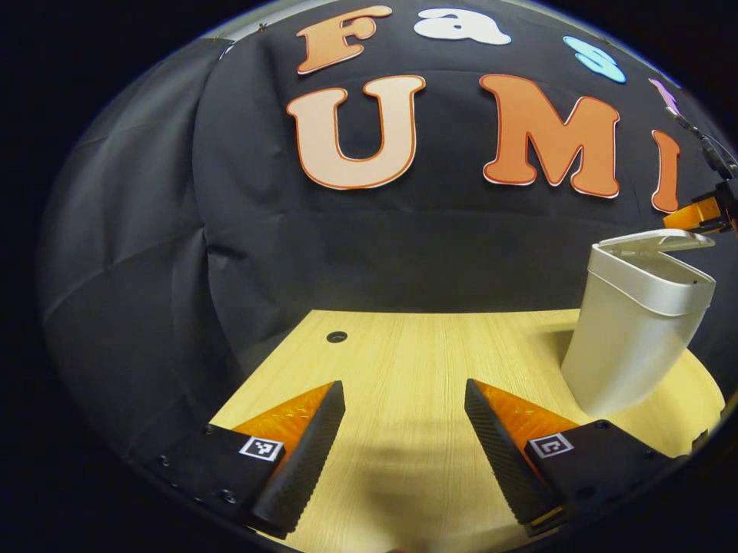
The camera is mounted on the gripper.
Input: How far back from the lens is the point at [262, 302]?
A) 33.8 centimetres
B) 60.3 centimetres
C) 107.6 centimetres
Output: B
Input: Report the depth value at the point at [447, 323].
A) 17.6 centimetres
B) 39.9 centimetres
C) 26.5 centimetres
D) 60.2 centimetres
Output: D
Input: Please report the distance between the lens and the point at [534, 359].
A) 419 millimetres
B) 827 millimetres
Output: A
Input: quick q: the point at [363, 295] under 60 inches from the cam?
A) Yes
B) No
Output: A
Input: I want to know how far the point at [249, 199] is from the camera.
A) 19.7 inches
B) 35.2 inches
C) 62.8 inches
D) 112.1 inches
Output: A
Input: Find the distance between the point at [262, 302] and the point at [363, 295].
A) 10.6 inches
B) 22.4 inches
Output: A
